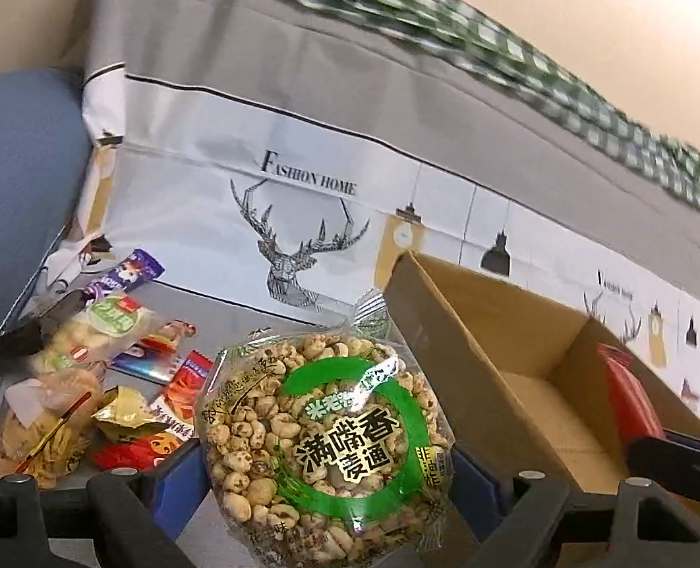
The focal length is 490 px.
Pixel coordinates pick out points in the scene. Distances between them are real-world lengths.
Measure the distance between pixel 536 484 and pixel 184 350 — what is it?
35.5cm

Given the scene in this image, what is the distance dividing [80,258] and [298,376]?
0.406m

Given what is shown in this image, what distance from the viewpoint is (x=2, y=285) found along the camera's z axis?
26.1cm

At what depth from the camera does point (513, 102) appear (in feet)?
2.384

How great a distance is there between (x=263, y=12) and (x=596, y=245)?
2.242 ft

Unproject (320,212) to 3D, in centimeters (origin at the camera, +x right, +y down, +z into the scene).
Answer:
(-3.9, -9.5, 64.9)

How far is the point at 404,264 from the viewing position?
0.449 meters

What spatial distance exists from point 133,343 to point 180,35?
41.4 centimetres

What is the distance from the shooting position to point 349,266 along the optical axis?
2.173 ft

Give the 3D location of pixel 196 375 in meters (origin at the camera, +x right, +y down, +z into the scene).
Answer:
(-0.118, 0.069, 0.360)

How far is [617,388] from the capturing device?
0.184 meters

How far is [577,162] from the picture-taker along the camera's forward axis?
2.617ft

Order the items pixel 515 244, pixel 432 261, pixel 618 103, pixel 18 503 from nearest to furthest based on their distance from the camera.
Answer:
pixel 18 503, pixel 432 261, pixel 515 244, pixel 618 103

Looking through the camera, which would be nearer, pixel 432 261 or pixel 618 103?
pixel 432 261

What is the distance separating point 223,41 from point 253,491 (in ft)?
1.936

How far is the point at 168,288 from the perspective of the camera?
477 mm

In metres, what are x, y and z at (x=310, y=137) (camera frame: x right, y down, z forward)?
(-0.051, -0.196, 0.633)

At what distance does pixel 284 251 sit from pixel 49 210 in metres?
0.326

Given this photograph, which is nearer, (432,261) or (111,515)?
(111,515)

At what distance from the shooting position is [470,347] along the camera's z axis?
0.321m

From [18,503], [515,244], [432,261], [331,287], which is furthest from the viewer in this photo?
[515,244]

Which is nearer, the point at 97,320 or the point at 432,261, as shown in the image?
the point at 97,320

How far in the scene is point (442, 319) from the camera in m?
0.365
